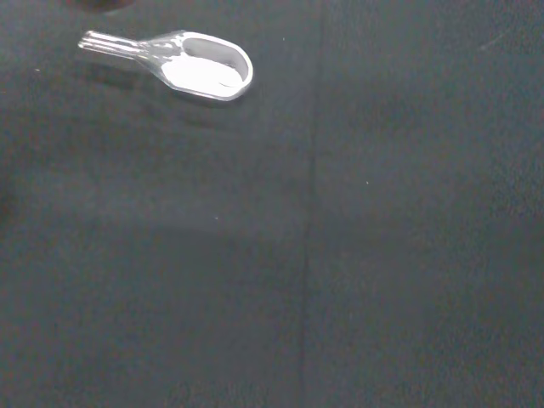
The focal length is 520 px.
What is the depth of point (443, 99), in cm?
34.9
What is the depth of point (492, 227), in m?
0.314
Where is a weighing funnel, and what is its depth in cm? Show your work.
Position in the image: (200, 67)
Opposite edges: (84, 32), (252, 80)
Size in the image = sqrt((252 - 84)^2 + (80 - 32)^2) = 175 px
Physical size: about 11.1 cm
Distance from the camera = focal length * physical size / size in the image = 520 * 11.1 / 175 = 33.0 cm
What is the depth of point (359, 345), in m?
0.275
